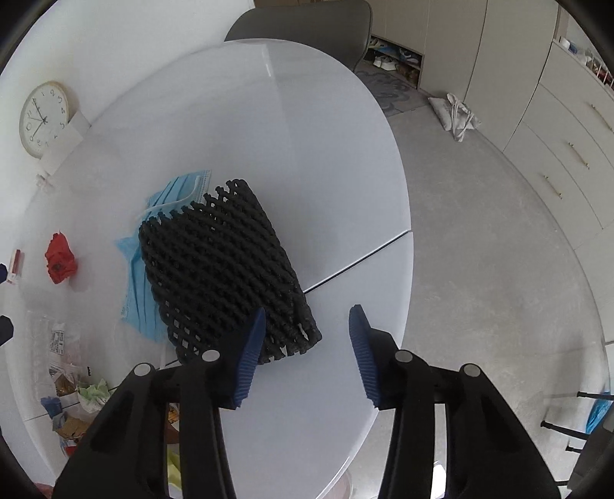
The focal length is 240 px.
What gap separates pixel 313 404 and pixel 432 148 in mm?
1383

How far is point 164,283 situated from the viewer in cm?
13.2

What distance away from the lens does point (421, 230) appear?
0.935 metres

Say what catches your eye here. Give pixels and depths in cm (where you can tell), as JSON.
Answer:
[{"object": "floor", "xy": [479, 248], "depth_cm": 86.4}, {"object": "black foam net", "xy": [222, 269]}]

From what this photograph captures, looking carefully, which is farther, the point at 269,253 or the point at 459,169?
the point at 459,169

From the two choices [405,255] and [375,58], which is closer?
[405,255]

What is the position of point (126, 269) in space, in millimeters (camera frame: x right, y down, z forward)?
(-179, 17, 184)

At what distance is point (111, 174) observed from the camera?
0.843ft

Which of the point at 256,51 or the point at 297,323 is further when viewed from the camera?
the point at 256,51

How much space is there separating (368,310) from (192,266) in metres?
0.117

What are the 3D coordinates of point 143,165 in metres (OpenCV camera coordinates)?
(-0.215, -0.115, 0.242)

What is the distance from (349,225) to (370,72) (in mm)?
2042

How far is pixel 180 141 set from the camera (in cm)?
24.4

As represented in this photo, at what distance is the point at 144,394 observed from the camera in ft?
0.168

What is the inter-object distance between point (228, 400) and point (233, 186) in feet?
0.455

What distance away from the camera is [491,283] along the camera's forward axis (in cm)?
79.9

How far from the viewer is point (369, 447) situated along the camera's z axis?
63.9cm

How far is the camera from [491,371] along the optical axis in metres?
0.662
